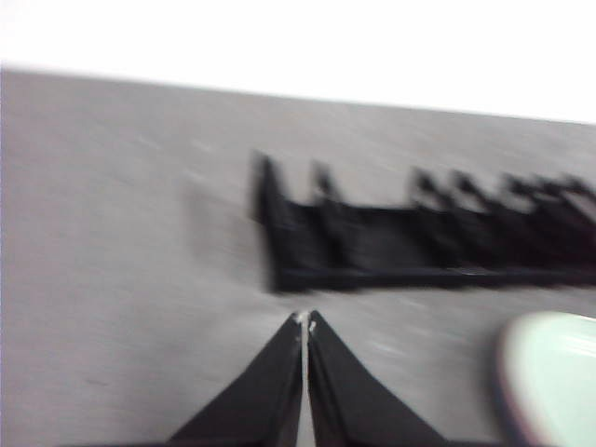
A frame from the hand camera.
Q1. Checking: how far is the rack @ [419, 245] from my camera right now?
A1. 472 mm

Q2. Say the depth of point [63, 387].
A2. 280 mm

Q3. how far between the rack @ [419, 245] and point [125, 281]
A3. 303 mm

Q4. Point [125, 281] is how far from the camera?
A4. 359 mm

